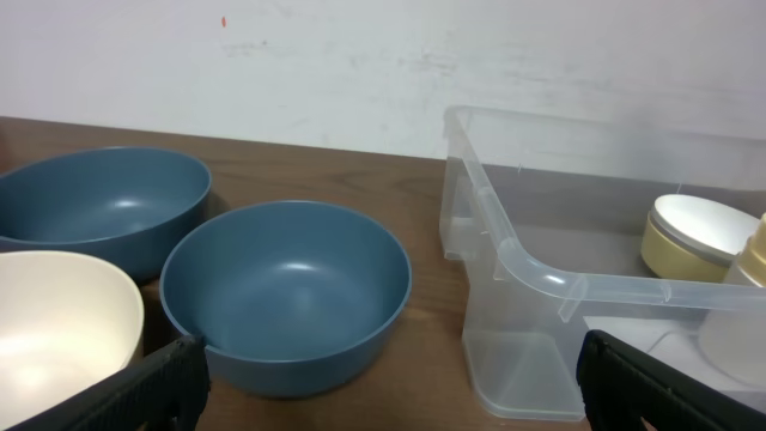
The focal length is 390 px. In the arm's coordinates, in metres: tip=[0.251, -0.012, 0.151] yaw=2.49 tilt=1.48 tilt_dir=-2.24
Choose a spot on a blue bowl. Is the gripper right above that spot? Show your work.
Blue bowl: at (285, 281)
Going straight down, the gripper lands: below the image
Gap right in the image ~ -0.068 m
Gap up in the image ~ 0.197 m
Image right, in the arm's axes = (cos(yaw), sin(yaw)) = (cos(2.49), sin(2.49)) = (-0.795, 0.606)
Image up, in the arm's axes = (-sin(yaw), cos(yaw)) = (-0.606, -0.795)
Move = gap right * image right + gap up * image up = -0.068 * (-0.795, 0.606) + 0.197 * (-0.606, -0.795) = (-0.065, -0.198) m
Goal = tip + move = (0.251, -0.012) + (-0.065, -0.198) = (0.186, -0.210) m
Length of the move = sqrt((-0.065)**2 + (-0.198)**2) = 0.208 m
Lined up (within 0.02 m)? 0.208 >= 0.02, so no
